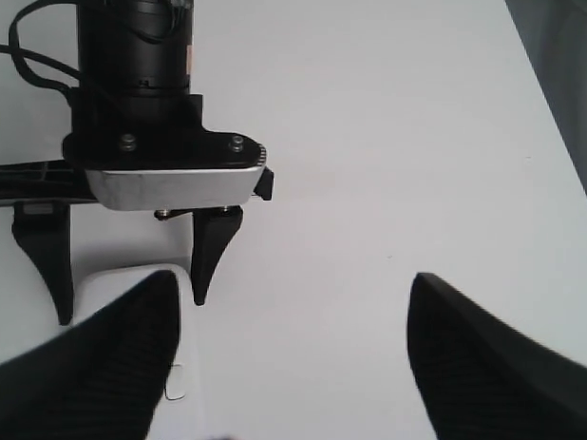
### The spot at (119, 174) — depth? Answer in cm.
18.8

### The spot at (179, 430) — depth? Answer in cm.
27.8

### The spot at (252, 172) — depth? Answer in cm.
21.3

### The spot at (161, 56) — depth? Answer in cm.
23.2

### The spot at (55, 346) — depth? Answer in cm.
8.0

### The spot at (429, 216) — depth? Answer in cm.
41.3

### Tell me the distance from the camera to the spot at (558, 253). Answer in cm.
43.2

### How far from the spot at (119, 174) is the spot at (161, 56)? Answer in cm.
7.8

